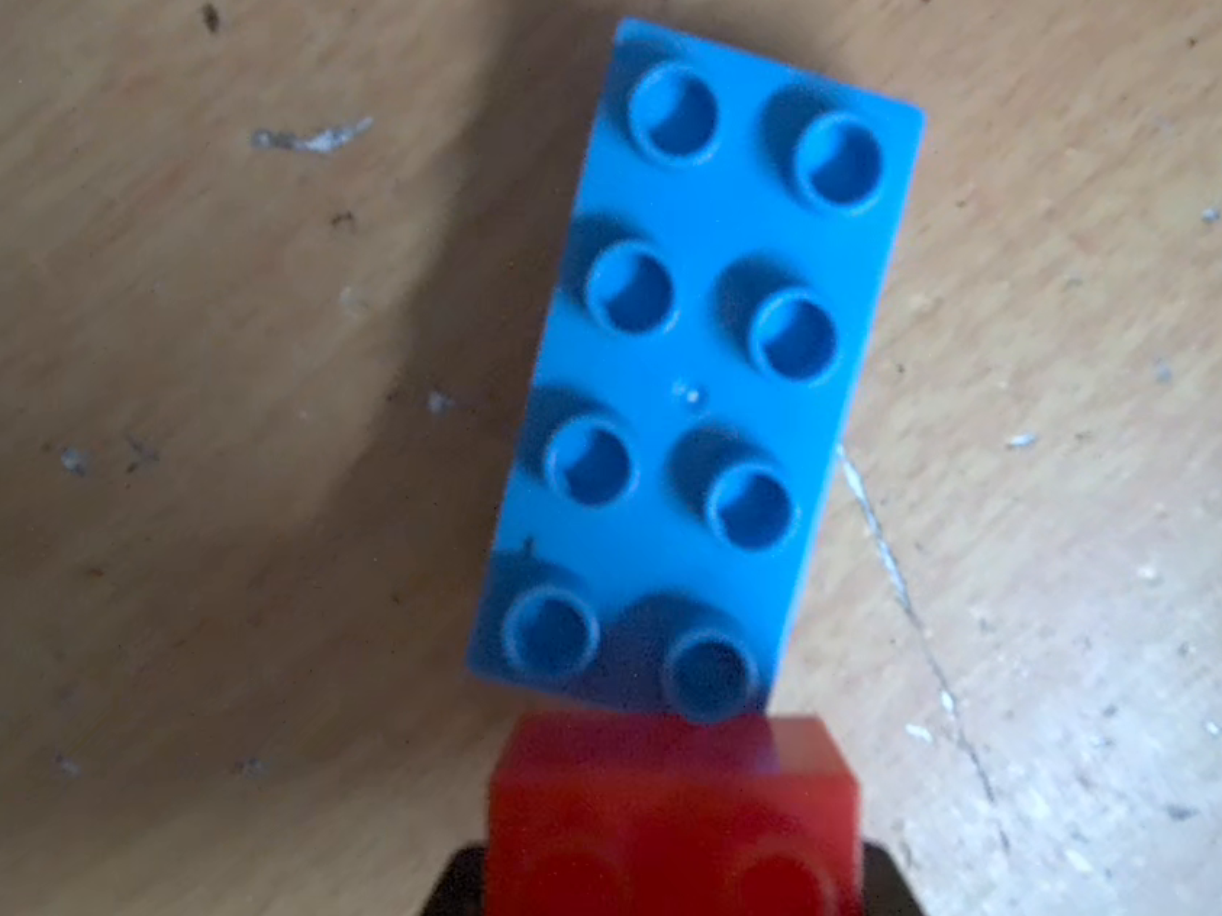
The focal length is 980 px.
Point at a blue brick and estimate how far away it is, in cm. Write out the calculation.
Location: (738, 209)
Endpoints: (543, 343), (844, 423)
Span in the image = √((844 - 543)² + (423 - 343)²) = 311 px
Physical span ≈ 3.1 cm
Distance from the camera = focal length × physical span / span in the image = 980 × 3.1 / 311 = 9.8 cm
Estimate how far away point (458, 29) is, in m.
0.112
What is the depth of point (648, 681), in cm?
9.8
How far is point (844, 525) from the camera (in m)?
0.120
